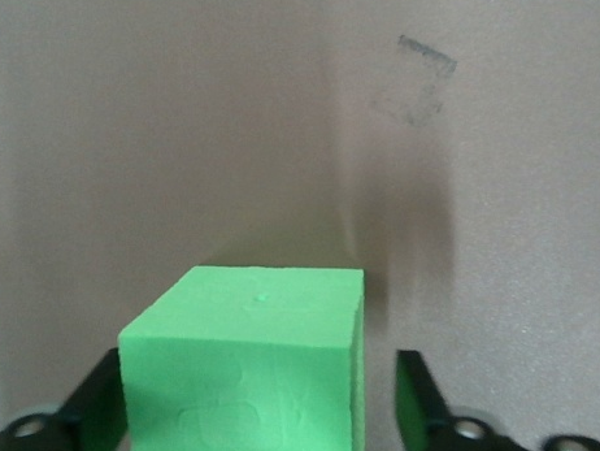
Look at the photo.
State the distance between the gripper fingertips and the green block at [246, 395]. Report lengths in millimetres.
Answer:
The fingertips are 48 millimetres from the green block at [246, 395].
